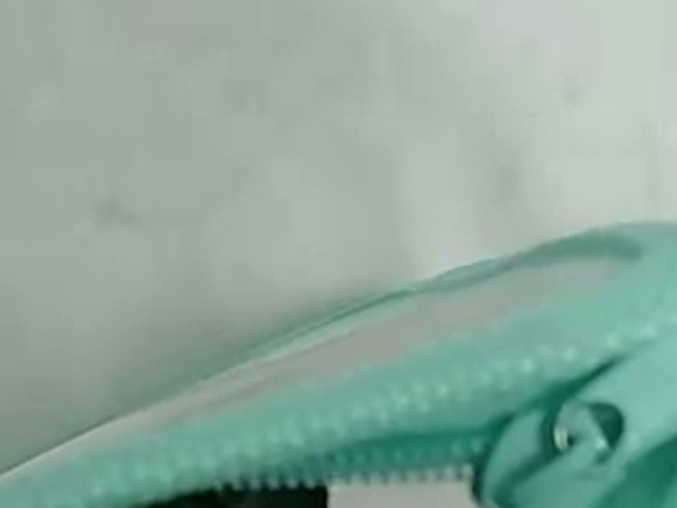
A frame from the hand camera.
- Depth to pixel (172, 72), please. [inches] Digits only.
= 11.5
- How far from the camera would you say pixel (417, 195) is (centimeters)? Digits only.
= 29.1
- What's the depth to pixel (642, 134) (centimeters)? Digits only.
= 29.2
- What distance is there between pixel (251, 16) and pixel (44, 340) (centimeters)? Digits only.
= 9.6
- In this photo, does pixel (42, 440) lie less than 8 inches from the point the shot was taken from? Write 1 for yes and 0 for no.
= 0
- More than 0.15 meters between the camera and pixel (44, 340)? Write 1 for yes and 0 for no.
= 1
